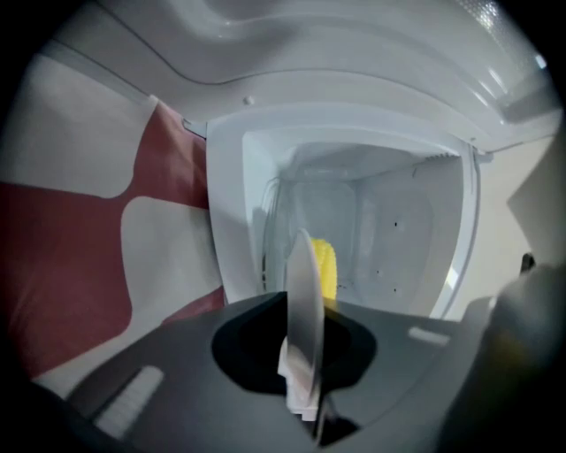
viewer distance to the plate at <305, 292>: 8.5 centimetres.
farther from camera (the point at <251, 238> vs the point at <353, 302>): The point at <353, 302>.
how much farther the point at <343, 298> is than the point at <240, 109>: 23.8 centimetres.
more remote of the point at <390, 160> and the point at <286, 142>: The point at <390, 160>.
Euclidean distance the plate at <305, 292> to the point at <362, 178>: 28.1 centimetres.
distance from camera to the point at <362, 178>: 26.3 centimetres.
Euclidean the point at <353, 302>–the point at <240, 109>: 37.2 centimetres.
